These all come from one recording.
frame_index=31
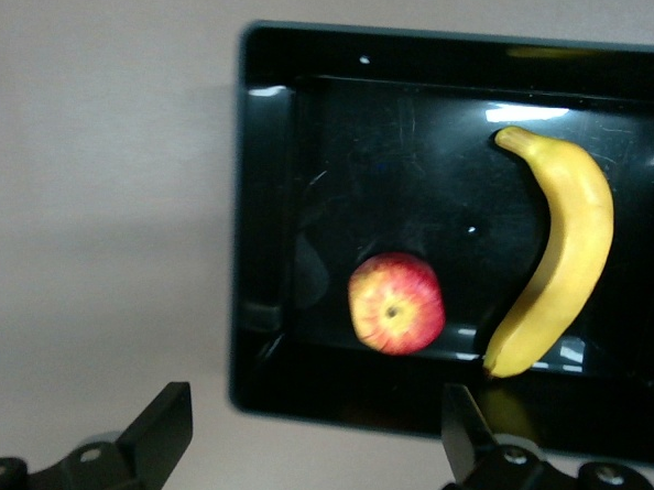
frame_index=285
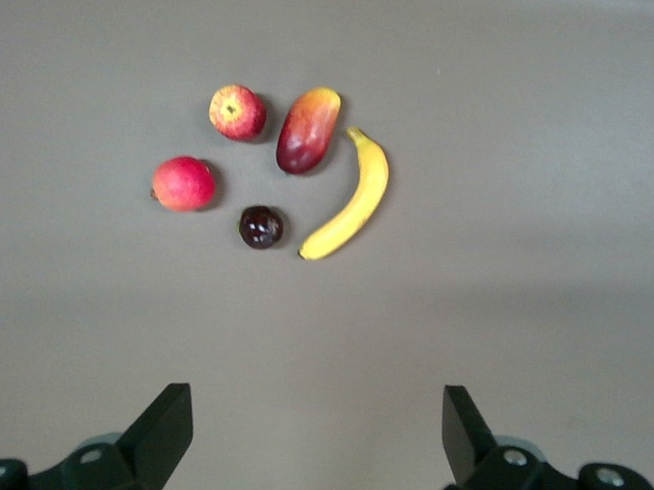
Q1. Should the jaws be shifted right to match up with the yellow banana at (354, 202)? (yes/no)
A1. yes

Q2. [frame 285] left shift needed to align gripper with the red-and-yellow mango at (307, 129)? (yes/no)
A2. yes

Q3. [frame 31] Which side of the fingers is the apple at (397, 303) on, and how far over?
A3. right by 46 mm

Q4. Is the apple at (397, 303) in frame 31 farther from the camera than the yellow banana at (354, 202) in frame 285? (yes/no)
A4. no

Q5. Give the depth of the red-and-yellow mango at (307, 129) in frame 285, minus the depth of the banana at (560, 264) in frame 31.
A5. 239 mm

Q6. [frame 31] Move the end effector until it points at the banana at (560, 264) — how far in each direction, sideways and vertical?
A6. right by 164 mm and up by 37 mm

